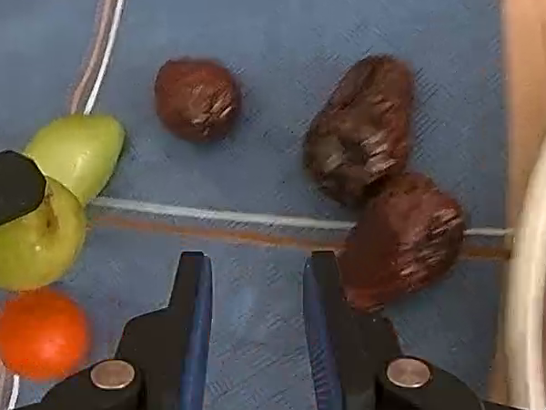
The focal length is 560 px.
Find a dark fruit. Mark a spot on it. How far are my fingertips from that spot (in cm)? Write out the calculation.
Where the fingertips would meet: pixel (255, 278), depth ≈ 12.9 cm
Dark fruit: pixel (199, 101), depth ≈ 20.9 cm
Forward = object depth - fingertip depth = 20.9 - 12.9 = 8.0 cm
Right of the fingertips ≈ -2.0 cm
Down from the fingertips ≈ -4.5 cm
Distance = √(forward² + right² + down²) = √(8.0² + (-2.0)² + (-4.5)²) = 9.4 cm
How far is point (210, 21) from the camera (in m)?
0.253
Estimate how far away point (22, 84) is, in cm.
29.3
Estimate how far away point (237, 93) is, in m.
0.216
